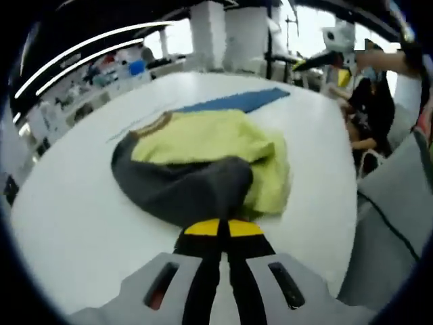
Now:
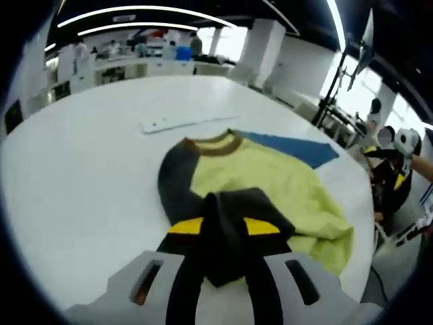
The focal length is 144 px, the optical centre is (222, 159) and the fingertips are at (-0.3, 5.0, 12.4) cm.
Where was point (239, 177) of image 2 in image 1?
[171, 140]
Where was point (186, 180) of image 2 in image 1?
[129, 156]
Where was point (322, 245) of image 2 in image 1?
[253, 171]
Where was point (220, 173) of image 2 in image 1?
[156, 143]
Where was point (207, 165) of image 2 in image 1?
[145, 142]
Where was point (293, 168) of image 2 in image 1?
[219, 118]
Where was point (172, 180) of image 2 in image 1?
[119, 160]
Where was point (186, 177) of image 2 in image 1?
[129, 154]
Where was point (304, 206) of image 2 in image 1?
[227, 142]
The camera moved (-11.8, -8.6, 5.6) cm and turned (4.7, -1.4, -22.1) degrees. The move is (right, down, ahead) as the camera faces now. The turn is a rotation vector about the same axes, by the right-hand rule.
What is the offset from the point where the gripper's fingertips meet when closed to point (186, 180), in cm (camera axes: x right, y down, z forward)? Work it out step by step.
Same point in image 1: (129, 156)
Lens distortion: too large to triangulate
Depth by eye ≈ 20.2 cm
Right of the camera = (x - centre x) × depth / focal length = (186 - 222) × 20.2 / 144 = -5.0 cm
Down from the camera = (y - centre y) × depth / focal length = (180 - 159) × 20.2 / 144 = 2.9 cm
From the fingertips = (right, down, depth) - fingertips = (-5.0, 2.9, 20.2) - (-0.3, 5.0, 12.4) = (-4.7, -2.1, 7.8) cm
Would closing now pinch that exact spot? no
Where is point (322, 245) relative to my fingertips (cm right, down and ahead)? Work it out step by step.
Same point in image 1: (253, 171)
Lens distortion: too large to triangulate
Depth by eye ≈ 14.2 cm
Right of the camera ≈ 14.6 cm
Down from the camera ≈ 12.5 cm
From the fingertips = (right, down, depth) - fingertips = (14.6, 12.5, 14.2) - (-0.3, 5.0, 12.4) = (14.9, 7.5, 1.8) cm
Would closing now pinch that exact spot? no
